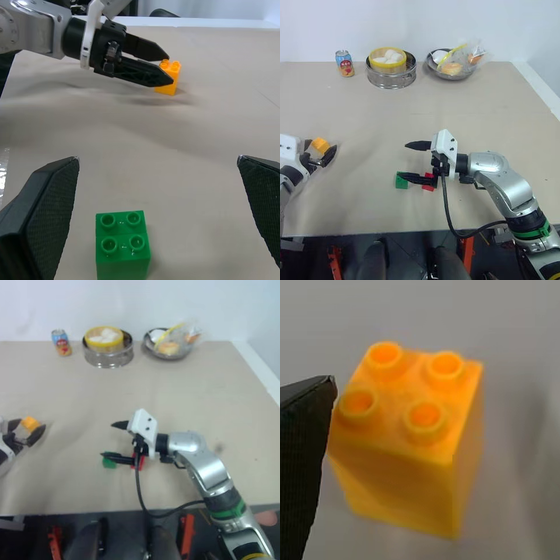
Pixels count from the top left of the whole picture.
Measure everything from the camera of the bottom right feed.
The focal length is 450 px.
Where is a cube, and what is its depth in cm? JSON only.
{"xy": [412, 437], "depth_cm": 10.3}
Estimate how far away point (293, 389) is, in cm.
8.8
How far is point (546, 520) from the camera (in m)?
0.126
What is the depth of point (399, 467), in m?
0.107
